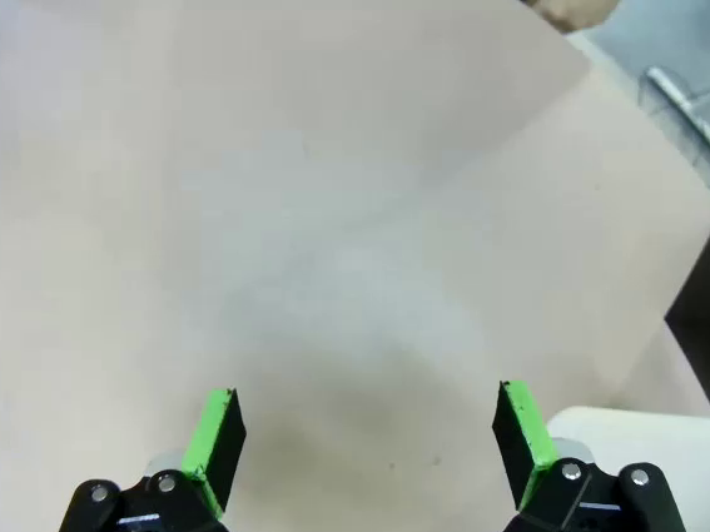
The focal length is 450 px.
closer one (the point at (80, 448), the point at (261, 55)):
The point at (80, 448)
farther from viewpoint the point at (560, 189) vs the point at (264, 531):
The point at (560, 189)
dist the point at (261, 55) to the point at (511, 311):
22.0 centimeters
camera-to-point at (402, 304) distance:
25.5 centimeters
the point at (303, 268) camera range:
25.0 centimeters
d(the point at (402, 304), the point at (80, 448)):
20.7 centimeters
